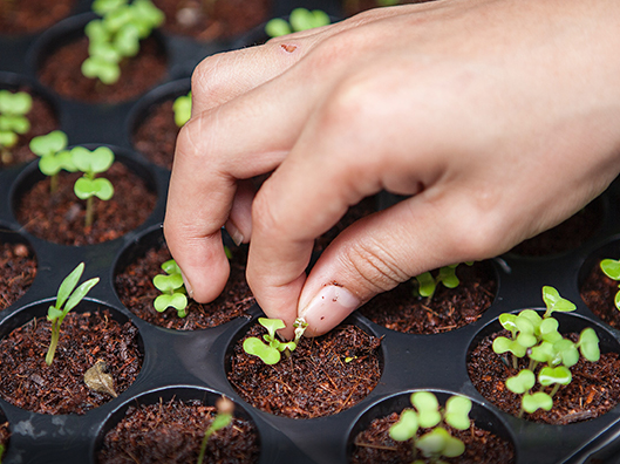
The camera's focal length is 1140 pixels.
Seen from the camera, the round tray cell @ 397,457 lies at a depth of 12.0 inches.
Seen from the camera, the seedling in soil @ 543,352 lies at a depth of 11.8 inches.
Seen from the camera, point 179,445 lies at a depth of 12.1 inches.
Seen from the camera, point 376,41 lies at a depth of 11.5 inches.
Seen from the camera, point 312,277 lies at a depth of 12.2 inches.
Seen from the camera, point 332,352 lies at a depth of 12.9 inches.
